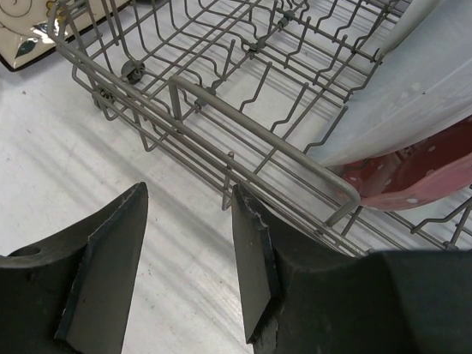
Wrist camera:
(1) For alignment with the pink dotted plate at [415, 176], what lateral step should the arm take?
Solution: right 16.7 centimetres
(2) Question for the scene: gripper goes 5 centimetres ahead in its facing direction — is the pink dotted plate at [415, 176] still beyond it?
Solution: yes
